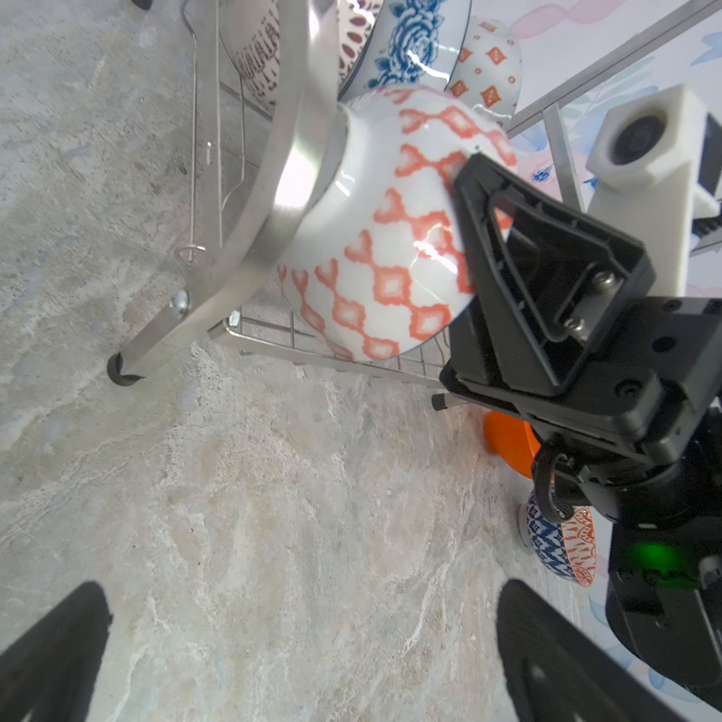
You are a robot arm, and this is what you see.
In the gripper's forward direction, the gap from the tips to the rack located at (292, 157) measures 0.050 meters.
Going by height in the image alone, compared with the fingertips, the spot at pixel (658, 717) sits lower.
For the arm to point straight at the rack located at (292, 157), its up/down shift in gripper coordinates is 0.086 meters up.
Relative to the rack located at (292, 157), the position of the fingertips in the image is lower.
